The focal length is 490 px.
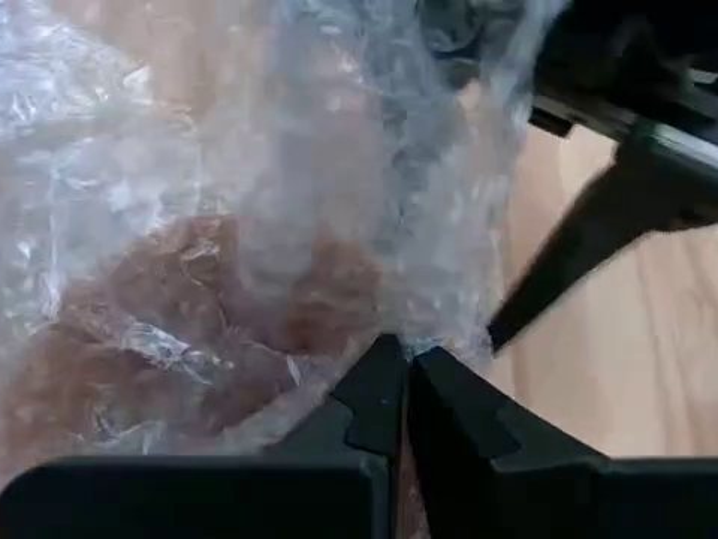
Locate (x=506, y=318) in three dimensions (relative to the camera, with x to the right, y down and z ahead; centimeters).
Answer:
(4.4, 1.4, 14.3)

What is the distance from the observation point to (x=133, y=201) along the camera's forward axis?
0.194 m

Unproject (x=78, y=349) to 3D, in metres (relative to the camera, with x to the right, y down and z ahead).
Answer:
(-0.098, 0.028, 0.169)

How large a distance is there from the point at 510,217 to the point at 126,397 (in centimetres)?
18.3

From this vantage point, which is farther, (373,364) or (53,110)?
(53,110)

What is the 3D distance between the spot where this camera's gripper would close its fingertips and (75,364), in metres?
0.125

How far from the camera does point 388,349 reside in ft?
0.313

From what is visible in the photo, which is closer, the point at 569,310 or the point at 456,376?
the point at 456,376

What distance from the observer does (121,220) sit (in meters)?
0.189

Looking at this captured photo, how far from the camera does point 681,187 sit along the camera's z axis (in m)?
0.116

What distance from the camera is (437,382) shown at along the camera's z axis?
81 millimetres

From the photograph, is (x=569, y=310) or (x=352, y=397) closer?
(x=352, y=397)

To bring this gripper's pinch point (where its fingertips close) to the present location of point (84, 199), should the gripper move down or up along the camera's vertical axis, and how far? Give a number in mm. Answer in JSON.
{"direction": "up", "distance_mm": 48}

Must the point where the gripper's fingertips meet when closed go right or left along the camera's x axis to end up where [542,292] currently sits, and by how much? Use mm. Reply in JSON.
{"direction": "right", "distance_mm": 41}

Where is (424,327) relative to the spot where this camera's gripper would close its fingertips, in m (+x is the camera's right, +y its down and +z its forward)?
(0.004, -0.007, 0.003)

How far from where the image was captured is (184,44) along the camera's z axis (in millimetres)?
238

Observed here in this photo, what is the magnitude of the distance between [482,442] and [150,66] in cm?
23.4

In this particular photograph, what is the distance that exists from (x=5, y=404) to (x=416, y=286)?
0.146 m

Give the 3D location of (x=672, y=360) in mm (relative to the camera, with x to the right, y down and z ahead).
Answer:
(142, 41, 217)

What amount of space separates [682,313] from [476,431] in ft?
0.709

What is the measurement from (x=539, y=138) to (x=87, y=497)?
273 millimetres

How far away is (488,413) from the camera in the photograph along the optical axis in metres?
0.068

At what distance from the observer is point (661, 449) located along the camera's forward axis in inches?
7.76

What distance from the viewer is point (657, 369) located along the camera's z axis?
21.4 cm

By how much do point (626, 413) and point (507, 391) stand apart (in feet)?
0.174
